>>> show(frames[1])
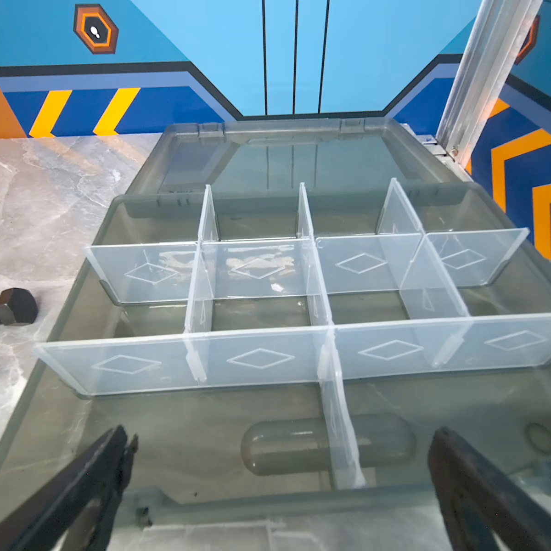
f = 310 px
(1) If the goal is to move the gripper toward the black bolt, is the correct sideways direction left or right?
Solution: left
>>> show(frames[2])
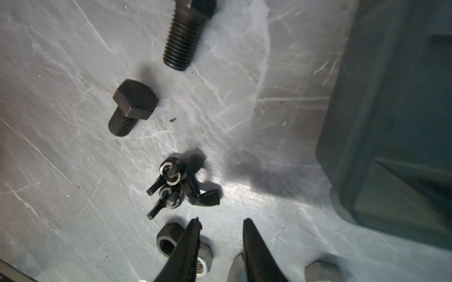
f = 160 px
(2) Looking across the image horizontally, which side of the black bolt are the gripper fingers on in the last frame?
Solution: right
